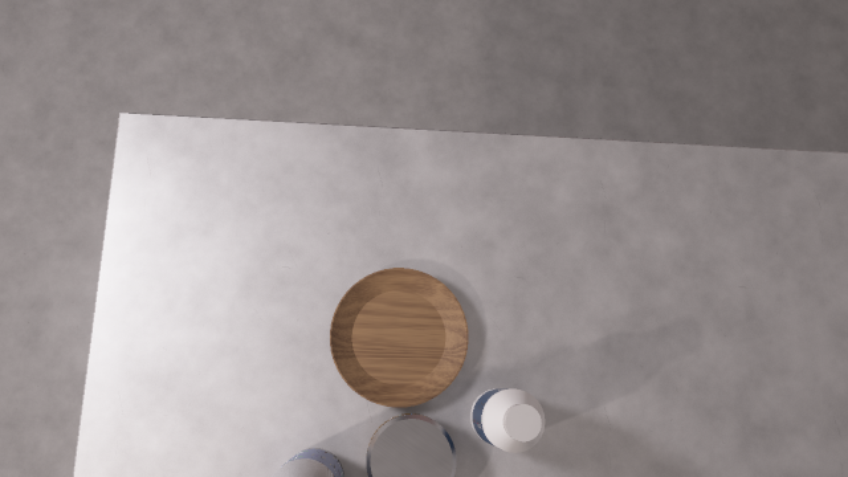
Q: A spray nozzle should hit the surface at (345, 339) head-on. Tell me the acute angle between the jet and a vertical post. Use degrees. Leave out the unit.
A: 30
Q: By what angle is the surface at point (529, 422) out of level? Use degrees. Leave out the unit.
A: 0
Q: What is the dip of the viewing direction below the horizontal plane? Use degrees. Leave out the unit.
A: 78
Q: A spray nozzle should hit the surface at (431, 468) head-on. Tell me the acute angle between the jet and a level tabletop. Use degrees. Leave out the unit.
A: 90
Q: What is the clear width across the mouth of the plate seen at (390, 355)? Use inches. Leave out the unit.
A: 5
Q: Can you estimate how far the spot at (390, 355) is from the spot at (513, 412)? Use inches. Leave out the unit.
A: 7
